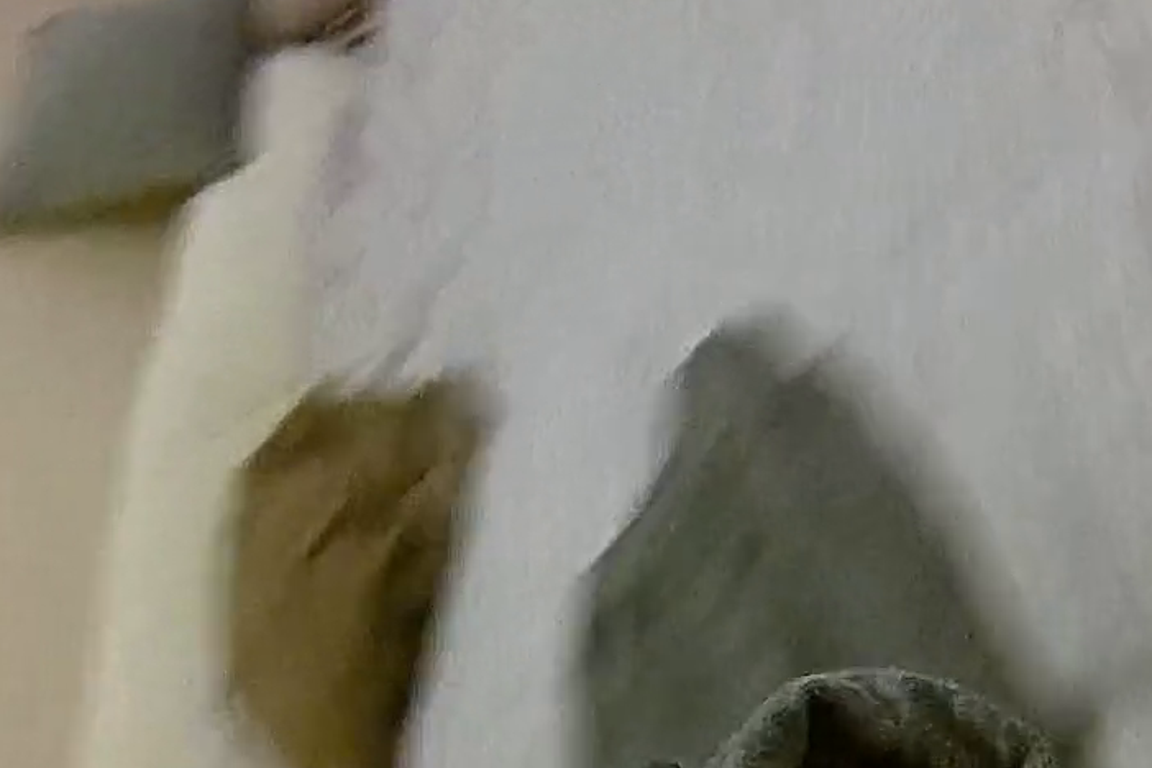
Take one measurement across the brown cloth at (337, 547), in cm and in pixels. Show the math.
Actual size ≈ 24.9 cm
Edges: (284, 767), (375, 392)
Size in pixels = √((375 - 284)² + (767 - 392)²) = 386 px
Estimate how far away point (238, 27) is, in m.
1.564
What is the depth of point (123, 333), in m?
1.492
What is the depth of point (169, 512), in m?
1.271
